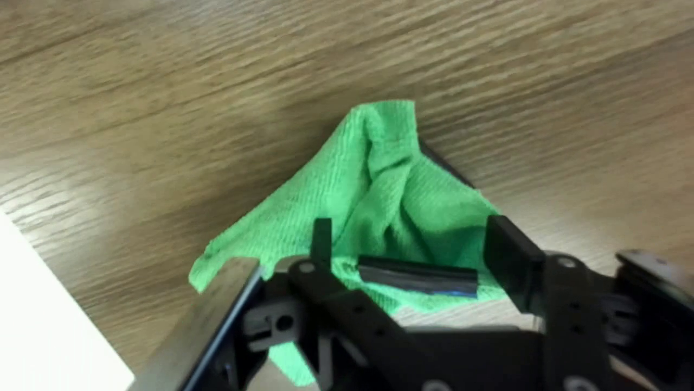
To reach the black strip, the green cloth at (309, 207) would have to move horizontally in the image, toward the right.
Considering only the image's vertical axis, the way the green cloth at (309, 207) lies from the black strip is up.
